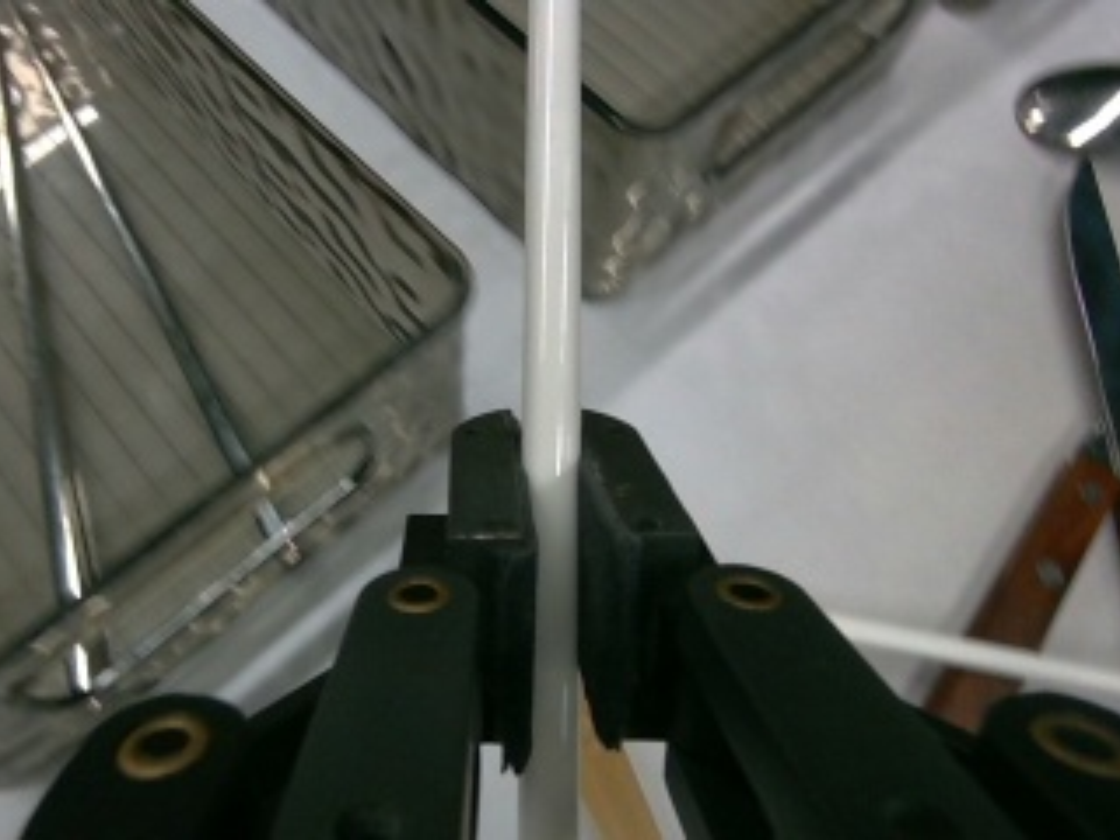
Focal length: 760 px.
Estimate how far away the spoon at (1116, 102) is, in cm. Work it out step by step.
Physical size ≈ 2.6 cm
Edge pixels: (1116, 68), (1116, 145)
Size in the image = 145 − 68 = 77 px
Depth = focal length × physical size / size in the image = 760 × 2.6 / 77 = 25.7 cm
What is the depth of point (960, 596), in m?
0.201
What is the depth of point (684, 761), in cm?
7.3
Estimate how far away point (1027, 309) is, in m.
0.231
